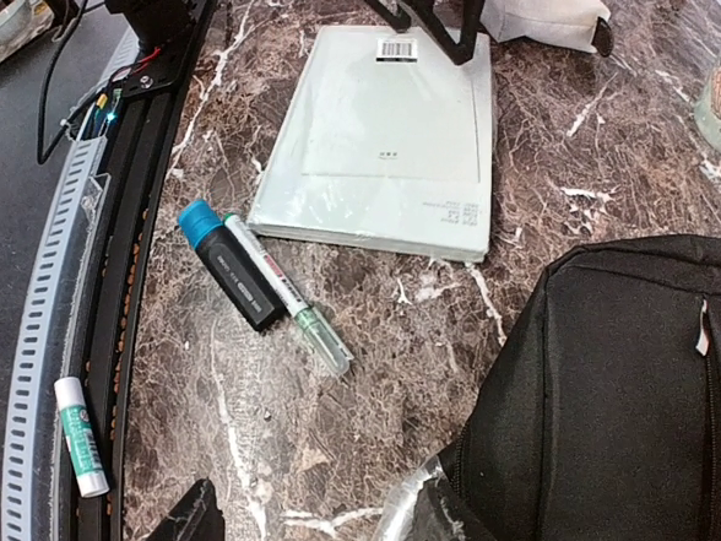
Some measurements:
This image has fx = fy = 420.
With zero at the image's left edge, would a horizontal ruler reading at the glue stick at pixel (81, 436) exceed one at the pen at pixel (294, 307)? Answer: no
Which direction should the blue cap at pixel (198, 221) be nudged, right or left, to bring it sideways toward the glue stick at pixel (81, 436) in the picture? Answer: left
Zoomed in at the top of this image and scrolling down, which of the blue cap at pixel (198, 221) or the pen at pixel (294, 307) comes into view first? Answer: the blue cap
